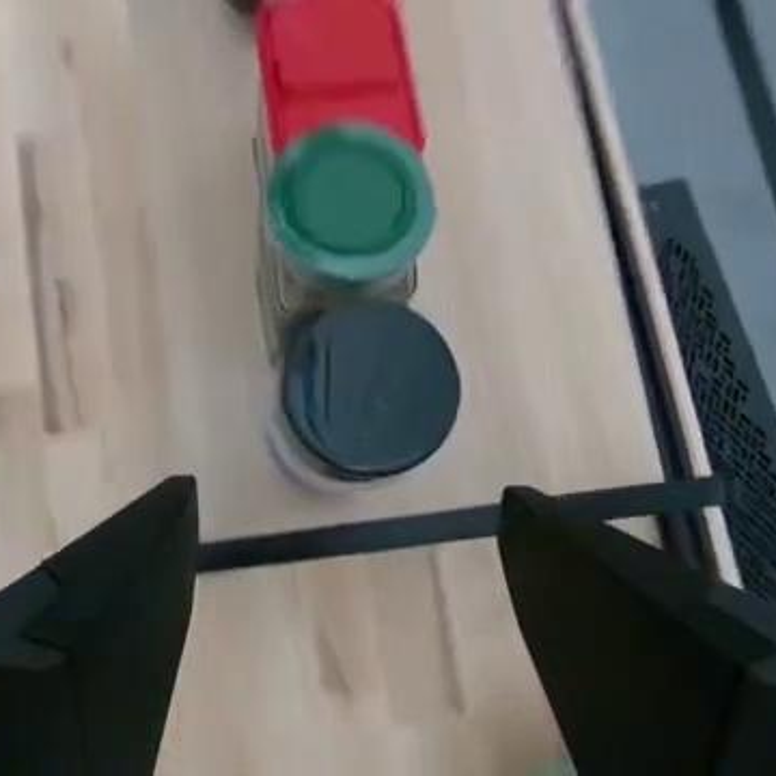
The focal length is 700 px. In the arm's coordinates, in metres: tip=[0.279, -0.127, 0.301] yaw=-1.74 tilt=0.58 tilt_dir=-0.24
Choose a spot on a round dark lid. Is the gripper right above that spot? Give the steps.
Round dark lid: pixel (373, 380)
Going straight down, the gripper lands at: (299, 536)
Gap right in the picture: about 0.013 m
Gap up in the picture: about 0.036 m
Picture right, in the arm's axes = (cos(yaw), sin(yaw)) = (cos(-1.74), sin(-1.74)) = (-0.168, -0.986)
Picture up, in the arm's axes = (-sin(yaw), cos(yaw)) = (0.986, -0.168)
Move = gap right * picture right + gap up * picture up = 0.013 * (-0.168, -0.986) + 0.036 * (0.986, -0.168) = (0.033, -0.019) m
Target = tip + move = (0.279, -0.127) + (0.033, -0.019) = (0.312, -0.146) m
Length of the move = sqrt(0.033^2 + (-0.019)^2) = 0.038 m
Lined up (within 0.02 m)? 0.038 >= 0.02, so no
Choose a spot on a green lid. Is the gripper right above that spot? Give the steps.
Green lid: pixel (350, 197)
Going straight down, the gripper lands at: (299, 536)
Gap right in the picture: about 0.009 m
Gap up in the picture: about 0.086 m
Picture right, in the arm's axes = (cos(yaw), sin(yaw)) = (cos(-1.74), sin(-1.74)) = (-0.168, -0.986)
Picture up, in the arm's axes = (-sin(yaw), cos(yaw)) = (0.986, -0.168)
Move = gap right * picture right + gap up * picture up = 0.009 * (-0.168, -0.986) + 0.086 * (0.986, -0.168) = (0.083, -0.023) m
Target = tip + move = (0.279, -0.127) + (0.083, -0.023) = (0.362, -0.150) m
Length of the move = sqrt(0.083^2 + (-0.023)^2) = 0.086 m
Lined up (within 0.02 m)? 0.086 >= 0.02, so no
